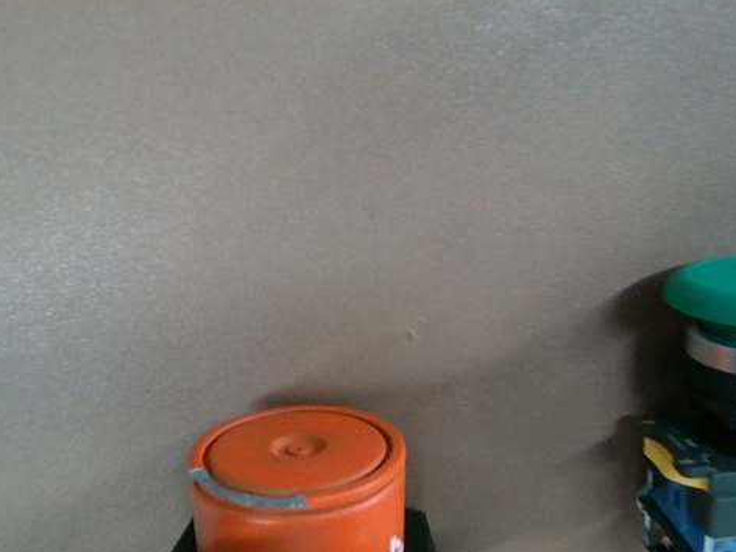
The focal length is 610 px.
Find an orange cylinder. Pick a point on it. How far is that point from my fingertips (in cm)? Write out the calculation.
Where the fingertips would meet: pixel (309, 545), depth ≈ 16.4 cm
Orange cylinder: pixel (298, 544), depth ≈ 11.0 cm
Forward = object depth − fingertip depth = 11.0 − 16.4 = -5.4 cm
Right of the fingertips ≈ 0.1 cm
Down from the fingertips ≈ -2.0 cm
Distance = √(forward² + right² + down²) = √((-5.4)² + 0.1² + (-2.0)²) = 5.8 cm
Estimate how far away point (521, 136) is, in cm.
13.2
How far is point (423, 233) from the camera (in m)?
0.137
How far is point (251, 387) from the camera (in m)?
0.146
